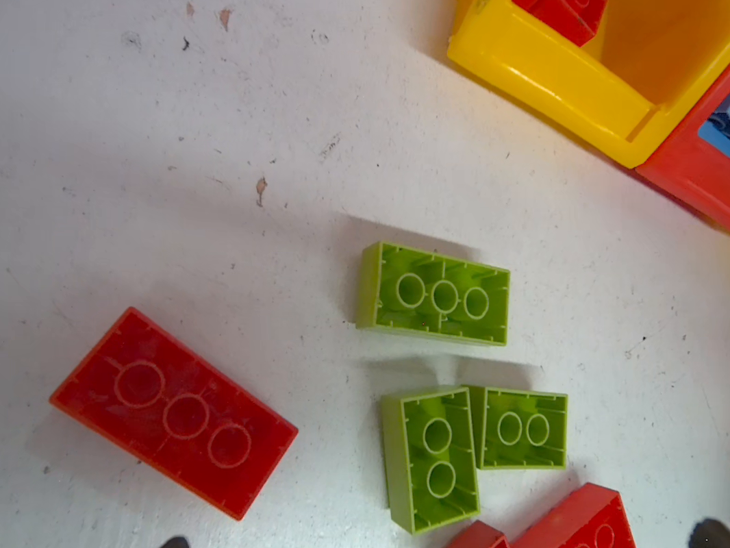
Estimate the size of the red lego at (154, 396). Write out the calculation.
Actual size ≈ 6.4 cm
Opposite edges: (89, 353), (270, 474)
Size in pixels = √((270 - 89)² + (474 - 353)²) = 218 px
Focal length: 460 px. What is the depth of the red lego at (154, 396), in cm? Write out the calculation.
Depth = focal length · actual size / size in pixels = 460 · 6.4 / 218 = 13.5 cm
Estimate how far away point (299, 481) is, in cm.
17.8
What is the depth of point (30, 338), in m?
0.144
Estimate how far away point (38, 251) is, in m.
0.147
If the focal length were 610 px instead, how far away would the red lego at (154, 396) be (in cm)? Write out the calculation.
Depth = focal length · actual size / size in pixels = 610 · 6.4 / 218 = 17.9 cm
